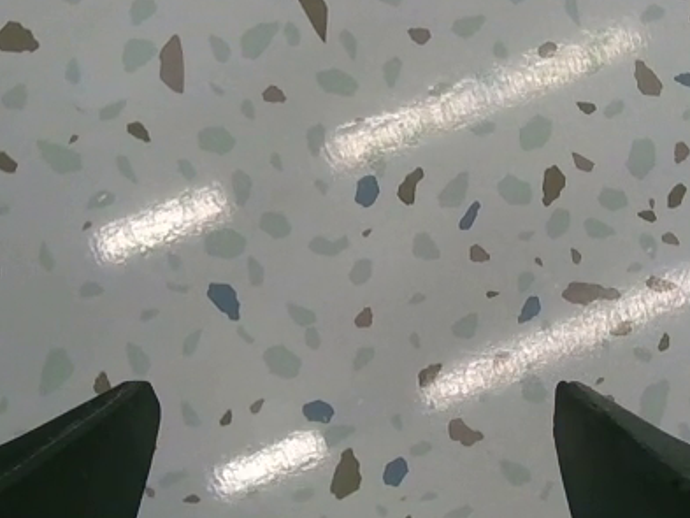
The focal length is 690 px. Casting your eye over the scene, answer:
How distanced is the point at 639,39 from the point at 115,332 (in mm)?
305

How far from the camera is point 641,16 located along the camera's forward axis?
1.137 ft

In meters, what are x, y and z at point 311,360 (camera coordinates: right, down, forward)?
(-0.017, 0.052, 0.348)

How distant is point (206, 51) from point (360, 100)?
0.078m

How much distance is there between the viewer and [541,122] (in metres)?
0.347

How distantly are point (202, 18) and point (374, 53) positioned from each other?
85 millimetres

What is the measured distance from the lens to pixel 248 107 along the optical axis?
34.2 centimetres

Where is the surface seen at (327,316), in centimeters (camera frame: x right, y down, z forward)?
(-0.9, 2.9, 34.7)

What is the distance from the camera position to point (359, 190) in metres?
0.345

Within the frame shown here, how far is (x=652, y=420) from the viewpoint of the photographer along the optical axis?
1.162 feet

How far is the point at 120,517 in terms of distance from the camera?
0.128 meters

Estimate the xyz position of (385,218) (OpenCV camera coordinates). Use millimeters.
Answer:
(21, -20, 346)

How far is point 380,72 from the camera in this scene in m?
0.343

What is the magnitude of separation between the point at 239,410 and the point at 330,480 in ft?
0.195

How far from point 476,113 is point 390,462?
0.184 metres

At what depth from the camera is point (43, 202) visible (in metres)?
0.340

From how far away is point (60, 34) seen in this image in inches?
13.30

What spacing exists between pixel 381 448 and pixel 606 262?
0.152 meters
